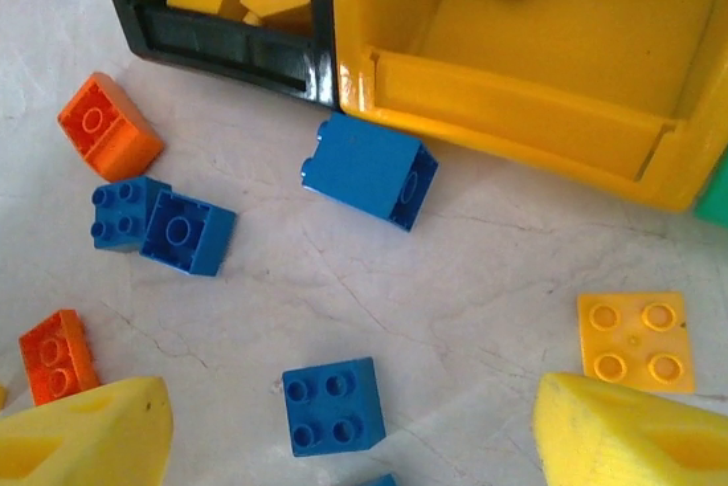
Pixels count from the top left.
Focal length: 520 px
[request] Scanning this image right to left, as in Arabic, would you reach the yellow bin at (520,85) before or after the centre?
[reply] before
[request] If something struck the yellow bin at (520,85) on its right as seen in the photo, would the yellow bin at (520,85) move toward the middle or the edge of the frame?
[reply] the middle
